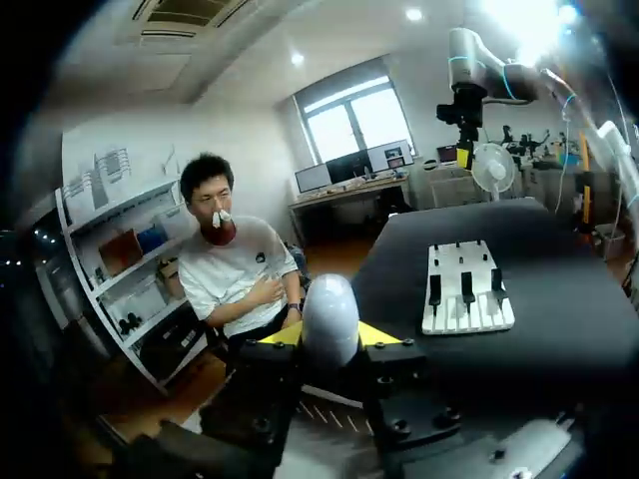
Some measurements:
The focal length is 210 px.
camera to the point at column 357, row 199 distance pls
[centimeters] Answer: 316.5
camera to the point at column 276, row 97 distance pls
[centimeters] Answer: 273.4
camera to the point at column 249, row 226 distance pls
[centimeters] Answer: 70.3
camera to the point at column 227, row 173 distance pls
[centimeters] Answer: 53.8
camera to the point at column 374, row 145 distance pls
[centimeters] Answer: 286.6
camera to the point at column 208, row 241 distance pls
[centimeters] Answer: 60.7
